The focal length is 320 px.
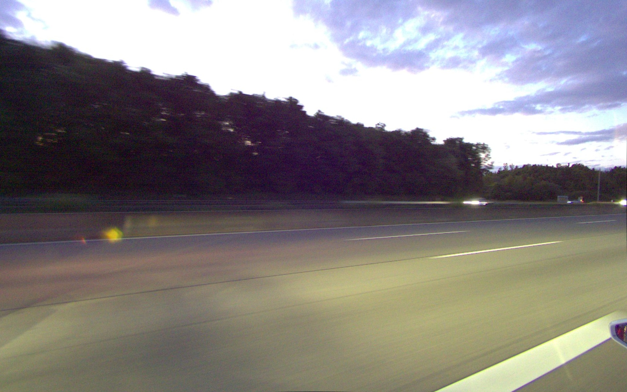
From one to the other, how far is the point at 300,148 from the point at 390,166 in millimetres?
21315

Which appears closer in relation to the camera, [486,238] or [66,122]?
[486,238]

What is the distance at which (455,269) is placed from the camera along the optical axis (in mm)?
6800

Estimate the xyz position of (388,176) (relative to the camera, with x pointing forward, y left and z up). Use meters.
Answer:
(52.33, -11.73, 3.46)

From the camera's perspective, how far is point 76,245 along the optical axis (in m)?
9.14

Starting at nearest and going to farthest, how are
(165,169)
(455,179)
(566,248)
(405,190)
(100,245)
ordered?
(100,245) < (566,248) < (165,169) < (405,190) < (455,179)

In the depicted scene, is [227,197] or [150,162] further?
[227,197]

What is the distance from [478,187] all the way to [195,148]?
65.0 metres

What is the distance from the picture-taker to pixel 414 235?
12571mm

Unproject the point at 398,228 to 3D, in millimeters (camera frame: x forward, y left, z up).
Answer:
(15301, -3942, -1363)

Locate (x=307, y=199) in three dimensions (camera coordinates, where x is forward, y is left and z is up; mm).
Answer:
(42897, 1090, -169)

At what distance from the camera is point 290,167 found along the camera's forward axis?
1669 inches

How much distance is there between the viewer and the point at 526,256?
27.4 feet

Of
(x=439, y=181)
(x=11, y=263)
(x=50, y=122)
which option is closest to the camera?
(x=11, y=263)

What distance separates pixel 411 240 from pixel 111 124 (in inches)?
1234

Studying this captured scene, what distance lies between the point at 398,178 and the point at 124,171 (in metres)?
39.1

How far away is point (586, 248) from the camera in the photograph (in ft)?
32.3

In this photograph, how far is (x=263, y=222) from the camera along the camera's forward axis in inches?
551

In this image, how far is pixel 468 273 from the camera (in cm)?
645

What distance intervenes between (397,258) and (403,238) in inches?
148

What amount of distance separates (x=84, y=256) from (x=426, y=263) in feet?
26.2

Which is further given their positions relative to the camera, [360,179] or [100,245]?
[360,179]

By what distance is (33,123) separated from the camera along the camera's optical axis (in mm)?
28568
